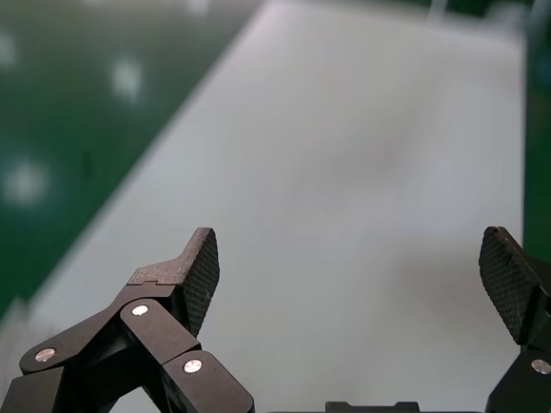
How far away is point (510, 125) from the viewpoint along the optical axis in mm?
705

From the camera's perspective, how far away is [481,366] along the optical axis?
0.471 m

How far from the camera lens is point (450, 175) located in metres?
0.637

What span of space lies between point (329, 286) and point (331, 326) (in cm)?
5.3

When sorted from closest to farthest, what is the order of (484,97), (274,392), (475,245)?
1. (274,392)
2. (475,245)
3. (484,97)

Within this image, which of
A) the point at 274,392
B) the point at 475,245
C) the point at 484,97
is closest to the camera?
the point at 274,392

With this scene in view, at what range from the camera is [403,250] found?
56.0 cm

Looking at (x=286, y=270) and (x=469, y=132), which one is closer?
(x=286, y=270)

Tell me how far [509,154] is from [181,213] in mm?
539

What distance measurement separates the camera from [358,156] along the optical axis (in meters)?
0.654

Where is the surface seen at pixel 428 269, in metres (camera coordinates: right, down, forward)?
(0.209, 0.086, 0.544)

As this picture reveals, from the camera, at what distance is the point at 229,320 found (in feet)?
1.653

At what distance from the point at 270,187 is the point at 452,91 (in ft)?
1.345

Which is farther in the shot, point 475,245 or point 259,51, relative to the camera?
point 259,51

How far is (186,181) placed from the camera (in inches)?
24.32

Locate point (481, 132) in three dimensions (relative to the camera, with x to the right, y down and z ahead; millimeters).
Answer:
(359, -129, 693)

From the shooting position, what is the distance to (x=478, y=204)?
1.988ft

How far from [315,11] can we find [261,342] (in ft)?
2.278

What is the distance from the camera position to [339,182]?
0.624 m

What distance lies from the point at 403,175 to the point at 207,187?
298 millimetres

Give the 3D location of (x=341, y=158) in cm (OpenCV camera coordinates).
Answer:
(10.5, -7.6, 65.1)

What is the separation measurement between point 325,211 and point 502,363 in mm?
299
